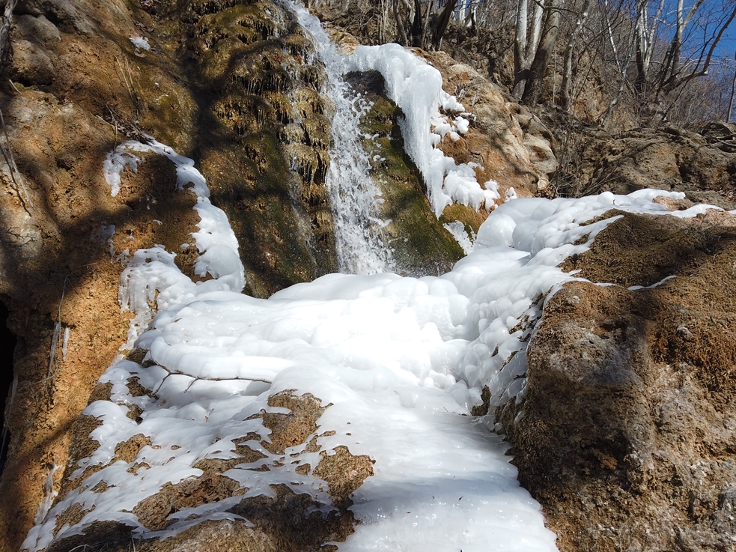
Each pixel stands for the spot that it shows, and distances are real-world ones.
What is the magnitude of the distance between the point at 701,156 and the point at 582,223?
5.35m

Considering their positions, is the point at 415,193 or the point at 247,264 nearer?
the point at 247,264

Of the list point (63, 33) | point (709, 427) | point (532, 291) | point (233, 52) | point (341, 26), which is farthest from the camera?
point (341, 26)

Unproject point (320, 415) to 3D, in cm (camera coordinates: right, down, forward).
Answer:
(-24, 69, 246)

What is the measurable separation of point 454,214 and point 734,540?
585cm

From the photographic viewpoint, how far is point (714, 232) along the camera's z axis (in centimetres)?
261

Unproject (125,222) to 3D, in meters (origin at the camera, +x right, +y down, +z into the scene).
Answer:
(-1.95, -0.43, 4.01)

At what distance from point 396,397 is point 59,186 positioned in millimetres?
3048

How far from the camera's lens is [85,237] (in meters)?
3.79

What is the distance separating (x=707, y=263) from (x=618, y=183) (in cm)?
562

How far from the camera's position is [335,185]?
6.26m

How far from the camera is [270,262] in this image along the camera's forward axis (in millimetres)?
4990

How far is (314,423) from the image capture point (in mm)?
2407

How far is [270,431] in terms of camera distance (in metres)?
2.35

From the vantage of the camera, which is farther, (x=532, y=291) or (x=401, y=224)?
(x=401, y=224)

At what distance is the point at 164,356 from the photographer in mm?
3129

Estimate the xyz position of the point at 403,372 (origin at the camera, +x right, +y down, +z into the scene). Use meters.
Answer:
(0.21, 0.59, 3.02)

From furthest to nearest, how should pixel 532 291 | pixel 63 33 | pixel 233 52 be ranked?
pixel 233 52, pixel 63 33, pixel 532 291

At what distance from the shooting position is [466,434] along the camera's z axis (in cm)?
237

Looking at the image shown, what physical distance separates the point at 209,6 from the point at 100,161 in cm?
361

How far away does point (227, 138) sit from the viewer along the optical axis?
18.3 ft

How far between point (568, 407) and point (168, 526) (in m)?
1.56

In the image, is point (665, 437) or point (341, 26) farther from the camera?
point (341, 26)
